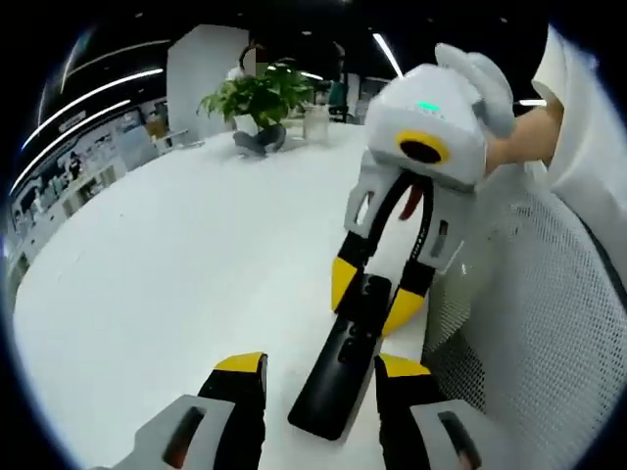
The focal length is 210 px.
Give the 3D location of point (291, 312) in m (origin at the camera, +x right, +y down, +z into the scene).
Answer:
(-0.030, 0.057, 0.185)

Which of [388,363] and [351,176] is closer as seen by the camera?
[388,363]

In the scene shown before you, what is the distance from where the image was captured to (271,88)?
46.0 cm

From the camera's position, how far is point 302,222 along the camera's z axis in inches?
11.52

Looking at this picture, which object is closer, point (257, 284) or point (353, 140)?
point (257, 284)

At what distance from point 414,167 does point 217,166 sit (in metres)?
0.554

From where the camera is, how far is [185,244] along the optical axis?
0.244 meters

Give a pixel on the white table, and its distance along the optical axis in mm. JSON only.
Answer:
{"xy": [167, 265], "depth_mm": 212}

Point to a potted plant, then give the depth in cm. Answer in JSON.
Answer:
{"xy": [260, 98], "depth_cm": 48.1}

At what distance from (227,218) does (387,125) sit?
27.7 cm

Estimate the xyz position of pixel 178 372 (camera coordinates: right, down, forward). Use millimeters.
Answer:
(-125, 105, 123)

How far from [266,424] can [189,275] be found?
0.591ft

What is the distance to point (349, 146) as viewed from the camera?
27.62 inches

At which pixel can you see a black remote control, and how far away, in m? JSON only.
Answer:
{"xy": [345, 358], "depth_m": 0.148}

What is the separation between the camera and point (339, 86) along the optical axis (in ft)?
4.393

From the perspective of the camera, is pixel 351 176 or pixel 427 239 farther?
pixel 351 176

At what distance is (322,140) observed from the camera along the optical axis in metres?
0.649

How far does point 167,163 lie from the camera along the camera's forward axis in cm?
59.6

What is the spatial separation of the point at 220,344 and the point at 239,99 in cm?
66.5

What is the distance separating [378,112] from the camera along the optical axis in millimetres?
78
